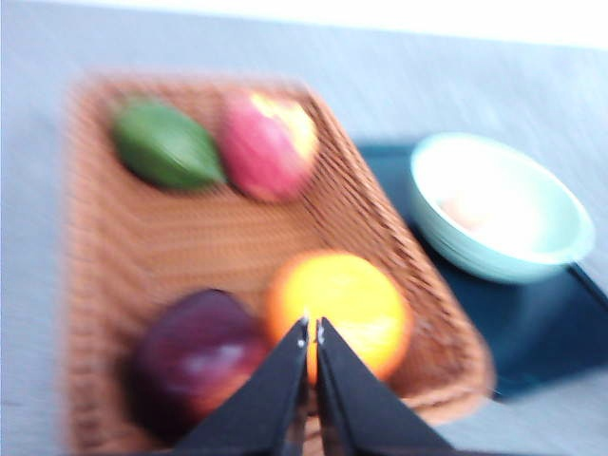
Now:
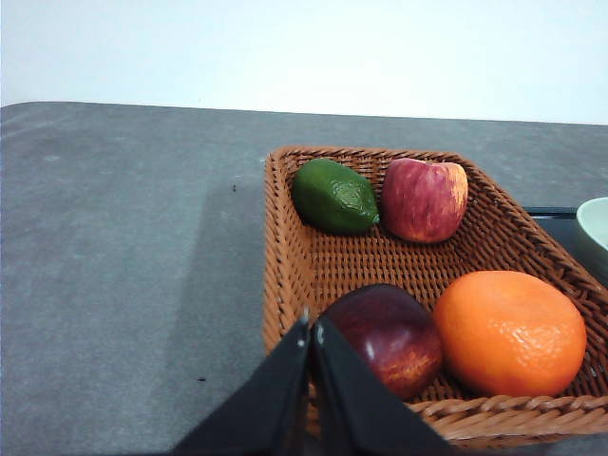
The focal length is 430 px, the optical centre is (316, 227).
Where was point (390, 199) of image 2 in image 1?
[232, 156]
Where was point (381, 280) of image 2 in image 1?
[223, 253]
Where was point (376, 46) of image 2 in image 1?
out of view
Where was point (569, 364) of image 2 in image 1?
[386, 354]
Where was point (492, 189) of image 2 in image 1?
[340, 140]
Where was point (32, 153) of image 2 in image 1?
out of view
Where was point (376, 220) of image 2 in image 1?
[218, 179]
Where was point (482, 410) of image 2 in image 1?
hidden
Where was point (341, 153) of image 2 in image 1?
[176, 90]
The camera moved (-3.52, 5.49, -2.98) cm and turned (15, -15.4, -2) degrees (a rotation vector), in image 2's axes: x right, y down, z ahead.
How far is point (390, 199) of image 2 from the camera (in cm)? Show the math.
Match in image 1: (232, 156)
Lens distortion: small
Without the rotation = (232, 156) rotated by (-15, 15.4, 2) degrees = (350, 269)
Shift in y = 269 - 199 = 70 px
Pixels from centre = 269 - 227 = 42 px
Depth = (focal length × move down - pixels from centre × move ahead) / shift = (430 × 5.49 - 42 × (-2.98)) / 70 = (2360.7 - (-125.16)) / 70 = 2485.86 / 70 = 35.5 cm
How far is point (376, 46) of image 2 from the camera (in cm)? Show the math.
Match in image 1: out of view, so can't triangulate
Depth ≈ 67.7 cm
